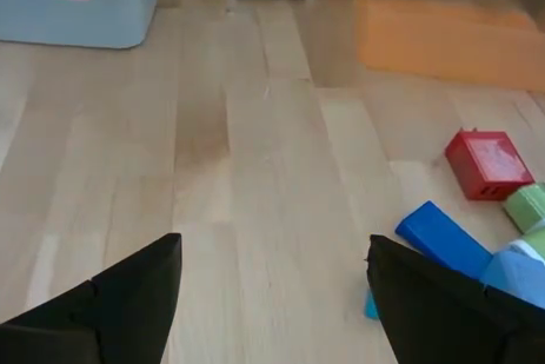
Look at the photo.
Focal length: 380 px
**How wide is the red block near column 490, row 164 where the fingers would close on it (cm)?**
My estimate is 5.3 centimeters.

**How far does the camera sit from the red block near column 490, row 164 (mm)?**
307 millimeters from the camera.

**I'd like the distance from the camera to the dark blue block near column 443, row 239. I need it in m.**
Depth: 0.276 meters.

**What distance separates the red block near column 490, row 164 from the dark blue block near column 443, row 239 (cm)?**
About 8.6 centimeters, straight-line.

